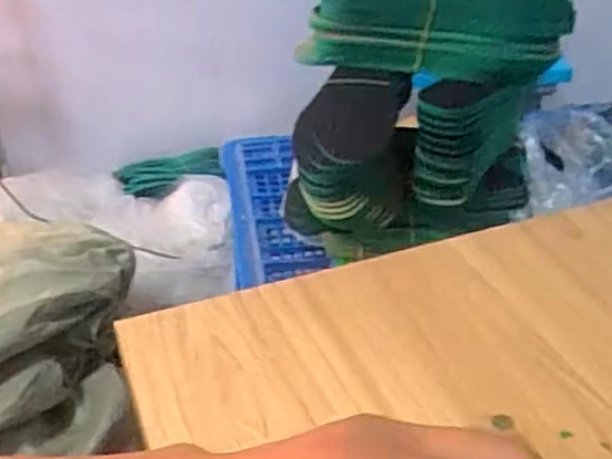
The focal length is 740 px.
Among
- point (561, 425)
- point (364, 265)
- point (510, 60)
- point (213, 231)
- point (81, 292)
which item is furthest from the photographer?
point (213, 231)

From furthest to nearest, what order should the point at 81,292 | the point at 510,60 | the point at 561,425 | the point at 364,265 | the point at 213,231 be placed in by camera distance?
the point at 213,231 → the point at 81,292 → the point at 510,60 → the point at 364,265 → the point at 561,425

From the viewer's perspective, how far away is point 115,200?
1618mm

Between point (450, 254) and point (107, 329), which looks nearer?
point (450, 254)

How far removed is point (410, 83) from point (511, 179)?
0.15 m

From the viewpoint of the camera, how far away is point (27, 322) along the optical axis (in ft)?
3.28

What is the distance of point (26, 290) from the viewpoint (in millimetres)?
1030

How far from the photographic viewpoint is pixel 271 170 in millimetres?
1006

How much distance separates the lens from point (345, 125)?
0.84 meters

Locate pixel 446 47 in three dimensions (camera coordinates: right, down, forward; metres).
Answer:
(0.145, -0.188, 0.767)

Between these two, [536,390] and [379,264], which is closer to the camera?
[536,390]

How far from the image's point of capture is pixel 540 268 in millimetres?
458

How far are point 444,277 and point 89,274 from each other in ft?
2.50

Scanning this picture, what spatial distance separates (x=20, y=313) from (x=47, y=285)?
0.222 feet

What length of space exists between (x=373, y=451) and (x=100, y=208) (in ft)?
4.77

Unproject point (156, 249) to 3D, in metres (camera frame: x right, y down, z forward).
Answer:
(-0.307, 0.041, 1.521)

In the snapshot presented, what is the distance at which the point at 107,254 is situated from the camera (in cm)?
116.5

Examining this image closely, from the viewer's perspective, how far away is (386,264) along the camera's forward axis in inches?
18.25

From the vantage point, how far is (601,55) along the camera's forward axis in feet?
5.10

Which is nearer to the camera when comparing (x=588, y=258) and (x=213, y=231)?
(x=588, y=258)

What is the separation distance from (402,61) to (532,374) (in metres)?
0.48

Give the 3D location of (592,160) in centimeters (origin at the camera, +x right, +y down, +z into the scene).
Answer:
(28.6, -6.9, 74.3)
